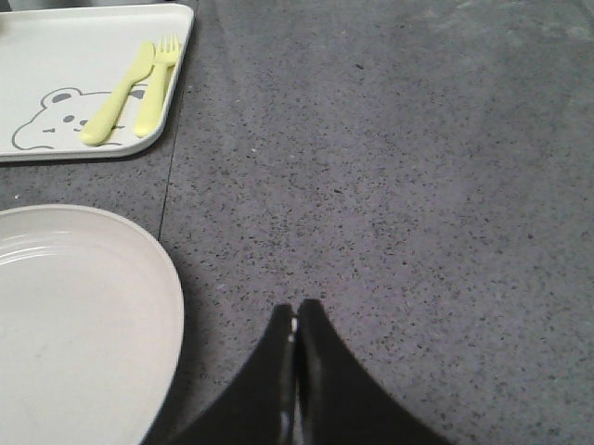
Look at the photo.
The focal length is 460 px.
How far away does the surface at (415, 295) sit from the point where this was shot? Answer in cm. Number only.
26.8
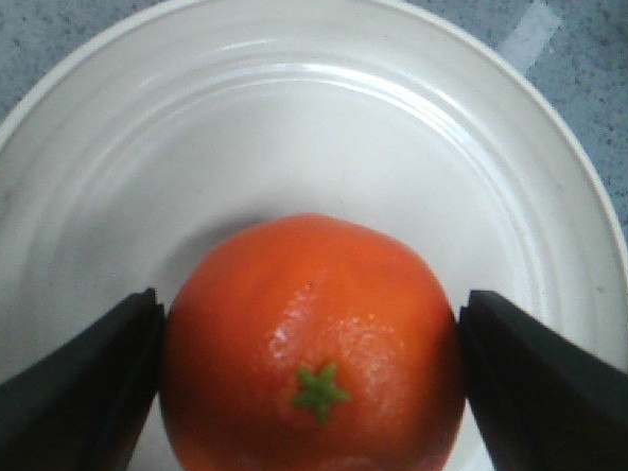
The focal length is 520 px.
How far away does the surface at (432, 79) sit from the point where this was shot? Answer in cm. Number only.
17.3
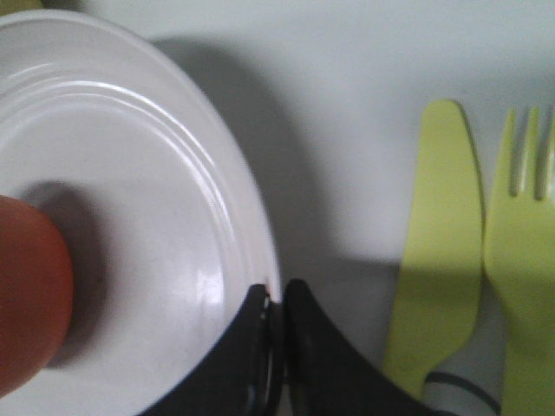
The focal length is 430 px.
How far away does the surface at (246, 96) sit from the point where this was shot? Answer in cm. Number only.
17.0
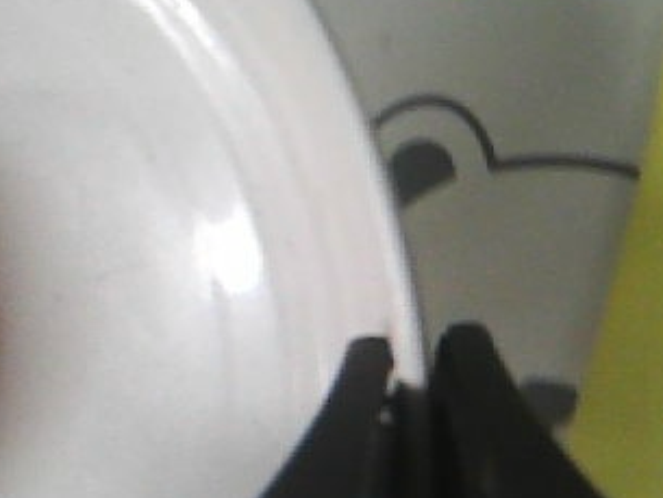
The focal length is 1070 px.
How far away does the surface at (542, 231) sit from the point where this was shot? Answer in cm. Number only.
22.0
